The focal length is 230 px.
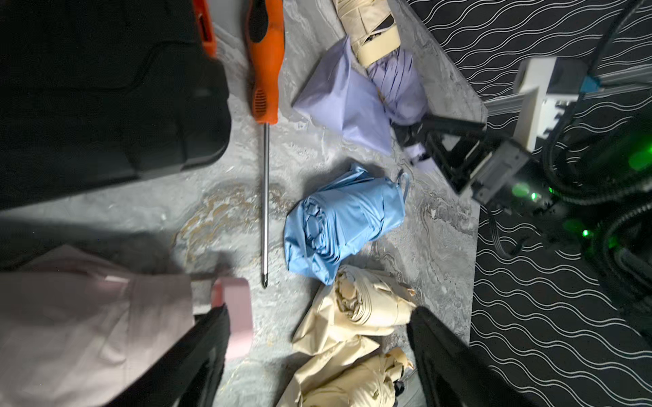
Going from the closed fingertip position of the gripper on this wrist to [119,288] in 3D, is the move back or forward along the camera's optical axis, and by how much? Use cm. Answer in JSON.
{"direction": "forward", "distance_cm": 2.7}

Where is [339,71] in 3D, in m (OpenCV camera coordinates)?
(0.018, -0.110, 0.220)

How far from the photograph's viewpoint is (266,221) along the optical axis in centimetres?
21.7

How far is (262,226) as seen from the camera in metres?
0.220

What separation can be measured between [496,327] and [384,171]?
2.000 feet

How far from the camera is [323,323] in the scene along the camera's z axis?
0.810ft

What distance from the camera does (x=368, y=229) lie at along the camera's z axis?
259 millimetres

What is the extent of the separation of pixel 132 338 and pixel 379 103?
1.027 ft

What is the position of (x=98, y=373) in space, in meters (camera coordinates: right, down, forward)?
(-0.101, 0.078, 0.104)

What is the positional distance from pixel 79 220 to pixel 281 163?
15.0 cm

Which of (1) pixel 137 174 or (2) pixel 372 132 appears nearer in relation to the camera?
(1) pixel 137 174

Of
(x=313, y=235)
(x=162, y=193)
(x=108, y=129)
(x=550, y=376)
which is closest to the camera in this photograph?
(x=108, y=129)

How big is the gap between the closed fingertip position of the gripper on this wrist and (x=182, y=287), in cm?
10.1

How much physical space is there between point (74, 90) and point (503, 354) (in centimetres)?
89.8

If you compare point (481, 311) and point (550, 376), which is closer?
point (550, 376)

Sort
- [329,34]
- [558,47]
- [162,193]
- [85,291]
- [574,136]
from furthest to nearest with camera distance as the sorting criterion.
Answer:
[574,136] → [558,47] → [329,34] → [162,193] → [85,291]

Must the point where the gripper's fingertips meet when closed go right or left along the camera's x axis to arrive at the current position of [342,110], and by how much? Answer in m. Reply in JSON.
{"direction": "right", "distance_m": 0.021}

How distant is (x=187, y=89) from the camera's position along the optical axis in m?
0.109

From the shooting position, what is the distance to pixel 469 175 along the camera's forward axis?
0.243 meters

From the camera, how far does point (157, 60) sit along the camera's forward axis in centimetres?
10.1

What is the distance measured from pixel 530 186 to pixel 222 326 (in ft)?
0.975

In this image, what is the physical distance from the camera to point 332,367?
28.0 centimetres

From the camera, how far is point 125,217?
156 mm

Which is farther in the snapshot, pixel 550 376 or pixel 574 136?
pixel 574 136

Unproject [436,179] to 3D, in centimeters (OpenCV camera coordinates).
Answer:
(23.8, -2.6, 46.9)

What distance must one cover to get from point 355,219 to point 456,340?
17.2cm

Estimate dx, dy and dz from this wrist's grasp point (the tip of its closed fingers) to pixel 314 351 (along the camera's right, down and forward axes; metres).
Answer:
(-0.007, 0.109, 0.149)
